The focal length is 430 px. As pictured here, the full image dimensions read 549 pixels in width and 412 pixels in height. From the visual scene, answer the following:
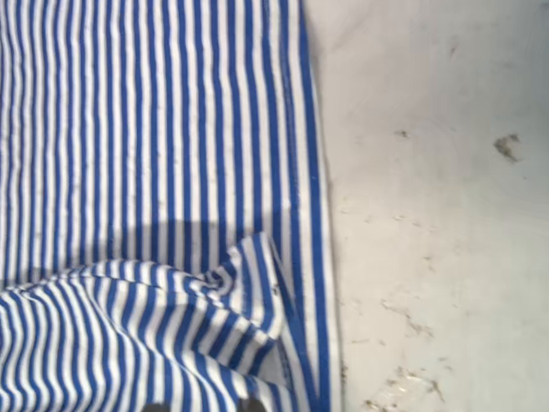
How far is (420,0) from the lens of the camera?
0.637 ft

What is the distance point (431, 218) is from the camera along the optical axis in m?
0.188

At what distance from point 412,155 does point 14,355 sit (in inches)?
9.26

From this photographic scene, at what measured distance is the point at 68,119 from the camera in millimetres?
233

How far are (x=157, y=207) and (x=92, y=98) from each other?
0.242 ft

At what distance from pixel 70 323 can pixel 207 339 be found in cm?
8.3

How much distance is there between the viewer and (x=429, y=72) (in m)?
0.192

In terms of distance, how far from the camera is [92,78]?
231 mm

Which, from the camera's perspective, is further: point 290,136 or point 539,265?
point 290,136

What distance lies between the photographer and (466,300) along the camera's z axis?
184mm

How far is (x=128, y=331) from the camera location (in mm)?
208

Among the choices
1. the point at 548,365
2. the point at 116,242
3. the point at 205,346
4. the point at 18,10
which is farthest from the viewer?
the point at 18,10

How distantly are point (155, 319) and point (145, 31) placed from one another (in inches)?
5.67

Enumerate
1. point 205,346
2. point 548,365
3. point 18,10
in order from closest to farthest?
point 548,365
point 205,346
point 18,10

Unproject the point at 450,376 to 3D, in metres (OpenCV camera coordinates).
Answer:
(0.065, 0.061, 0.184)

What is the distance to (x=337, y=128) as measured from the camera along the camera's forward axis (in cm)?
19.9

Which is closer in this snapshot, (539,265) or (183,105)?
(539,265)

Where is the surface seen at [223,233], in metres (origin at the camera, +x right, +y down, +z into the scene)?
(-0.027, 0.012, 0.209)

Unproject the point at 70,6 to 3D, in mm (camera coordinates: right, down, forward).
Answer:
(-125, -114, 238)

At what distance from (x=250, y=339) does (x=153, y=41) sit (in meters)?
0.153

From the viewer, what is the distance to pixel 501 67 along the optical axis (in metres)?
0.186

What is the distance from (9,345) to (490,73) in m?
0.276

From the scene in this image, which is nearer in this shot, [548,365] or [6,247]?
[548,365]
